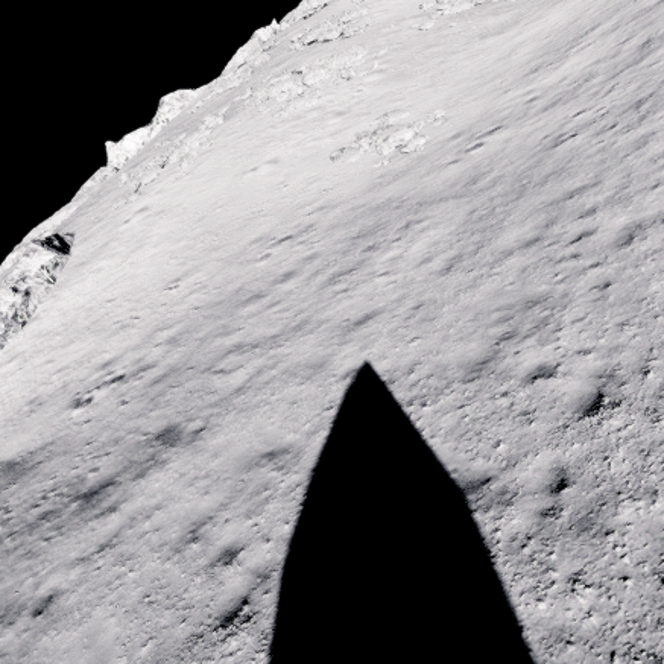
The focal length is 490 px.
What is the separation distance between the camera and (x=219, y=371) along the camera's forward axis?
13882mm

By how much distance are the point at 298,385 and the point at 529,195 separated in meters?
7.88

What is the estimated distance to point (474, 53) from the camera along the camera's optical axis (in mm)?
24257

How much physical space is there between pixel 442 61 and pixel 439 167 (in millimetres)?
12418

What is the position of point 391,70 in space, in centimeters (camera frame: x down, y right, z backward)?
(-1540, 352, -2703)

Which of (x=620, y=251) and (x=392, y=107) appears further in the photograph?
(x=392, y=107)

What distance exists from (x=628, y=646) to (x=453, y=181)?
45.1 feet

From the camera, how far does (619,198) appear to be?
1012 cm

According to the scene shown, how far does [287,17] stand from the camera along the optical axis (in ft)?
198

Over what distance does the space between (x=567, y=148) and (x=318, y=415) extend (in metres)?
10.5

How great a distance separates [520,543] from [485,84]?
834 inches

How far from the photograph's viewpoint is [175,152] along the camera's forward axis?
3198 cm

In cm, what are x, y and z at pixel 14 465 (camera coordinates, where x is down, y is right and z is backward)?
(388, -939, -1598)

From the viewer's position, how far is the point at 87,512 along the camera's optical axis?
38.2 ft

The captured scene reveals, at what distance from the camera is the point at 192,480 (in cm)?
1052

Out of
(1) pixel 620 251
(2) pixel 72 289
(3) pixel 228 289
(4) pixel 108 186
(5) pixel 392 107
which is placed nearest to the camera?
(1) pixel 620 251

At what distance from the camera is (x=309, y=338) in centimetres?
1279

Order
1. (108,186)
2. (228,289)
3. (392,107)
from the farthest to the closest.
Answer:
(108,186), (392,107), (228,289)

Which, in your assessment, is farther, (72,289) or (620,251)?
(72,289)

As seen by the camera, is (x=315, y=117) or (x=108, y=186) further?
(x=108, y=186)

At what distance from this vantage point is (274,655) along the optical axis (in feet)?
21.4

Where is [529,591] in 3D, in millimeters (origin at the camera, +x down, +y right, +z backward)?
(2803, 2178, -5397)

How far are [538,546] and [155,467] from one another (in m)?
8.72
